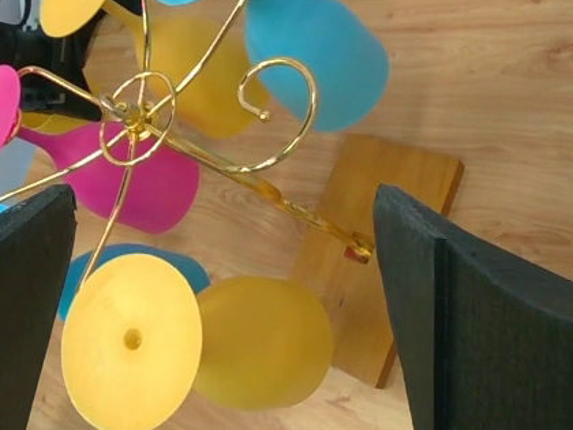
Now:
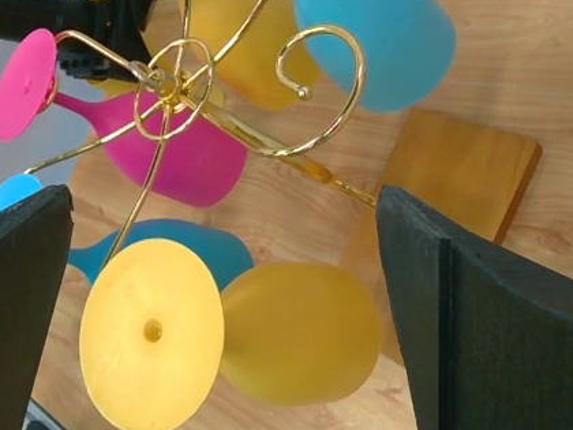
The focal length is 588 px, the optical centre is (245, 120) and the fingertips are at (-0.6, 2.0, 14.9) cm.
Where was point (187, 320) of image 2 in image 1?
[167, 328]
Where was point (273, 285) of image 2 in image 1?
[234, 299]
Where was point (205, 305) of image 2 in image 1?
[183, 313]
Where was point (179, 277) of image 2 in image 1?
[157, 288]
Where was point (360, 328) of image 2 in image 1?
[315, 338]
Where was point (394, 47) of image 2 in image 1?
[337, 75]
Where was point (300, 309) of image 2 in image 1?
[261, 318]
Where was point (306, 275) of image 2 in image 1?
[266, 288]
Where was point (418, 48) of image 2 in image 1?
[357, 76]
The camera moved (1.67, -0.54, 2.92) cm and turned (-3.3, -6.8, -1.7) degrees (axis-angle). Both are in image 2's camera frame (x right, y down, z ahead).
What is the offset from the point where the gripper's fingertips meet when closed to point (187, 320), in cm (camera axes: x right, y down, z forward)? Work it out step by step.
Match in image 1: (167, 328)
Lens distortion: small
With the camera's turn undone = (167, 328) rotated by (3.3, 6.8, 1.7) degrees = (233, 288)
Disparity in x = 233 - 187 = 46 px
Pixels from centre = 233 - 245 = -12 px
Depth = (focal length · move right - pixels from centre · move ahead) / disparity = (588 · 1.67 - (-12) · 2.92) / 46 = (981.96 - (-35.04)) / 46 = 1017 / 46 = 22.1 cm
Right of the camera = (x - centre x) · depth / focal length = (187 - 245) · 22.1 / 588 = -2.2 cm
Down from the camera = (y - centre y) · depth / focal length = (320 - 120) · 22.1 / 588 = 7.5 cm
Offset = (right, down, depth) - fingertips = (-2.2, 7.5, 22.1) - (-0.6, 2.0, 14.9) = (-1.6, 5.5, 7.2) cm
Would the fingertips close on that exact spot? no
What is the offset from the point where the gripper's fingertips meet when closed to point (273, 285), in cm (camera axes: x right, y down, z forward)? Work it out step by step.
Match in image 1: (234, 299)
Lens distortion: small
With the camera's turn undone = (234, 299) rotated by (3.3, 6.8, 1.7) degrees = (299, 264)
Disparity in x = 299 - 273 = 26 px
Pixels from centre = 299 - 245 = 54 px
Depth = (focal length · move right - pixels from centre · move ahead) / disparity = (588 · 1.67 - 54 · 2.92) / 26 = (981.96 - 157.68) / 26 = 824.28 / 26 = 31.7 cm
Right of the camera = (x - centre x) · depth / focal length = (273 - 245) · 31.7 / 588 = 1.5 cm
Down from the camera = (y - centre y) · depth / focal length = (285 - 120) · 31.7 / 588 = 8.9 cm
Offset = (right, down, depth) - fingertips = (1.5, 8.9, 31.7) - (-0.6, 2.0, 14.9) = (2.1, 6.9, 16.8) cm
Would the fingertips close on that exact spot? no
